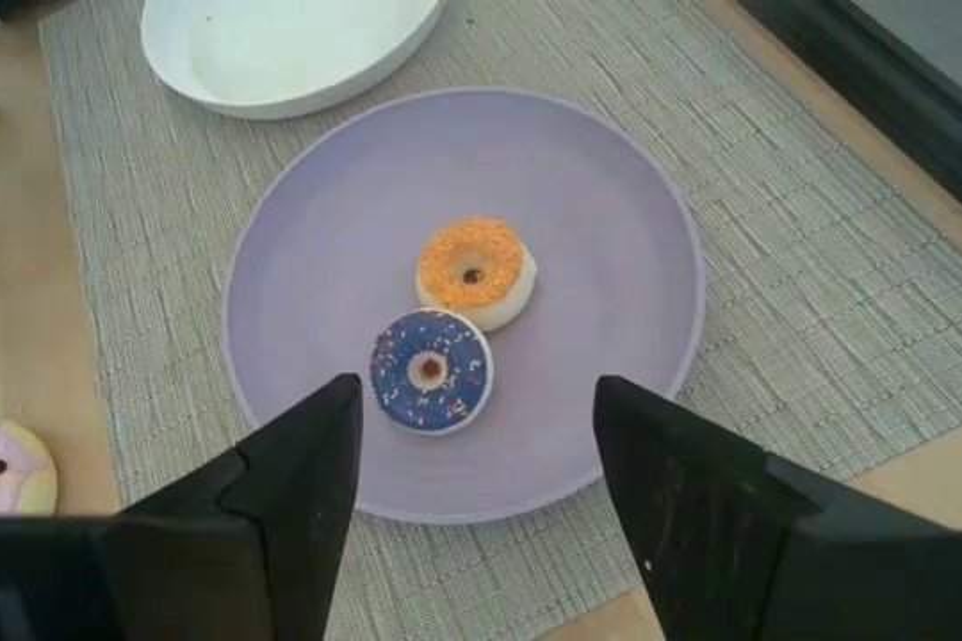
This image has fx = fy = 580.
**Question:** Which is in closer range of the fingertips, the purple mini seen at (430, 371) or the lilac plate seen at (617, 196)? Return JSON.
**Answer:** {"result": "purple mini"}

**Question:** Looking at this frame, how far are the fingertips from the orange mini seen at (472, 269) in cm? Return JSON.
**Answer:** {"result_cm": 14.0}

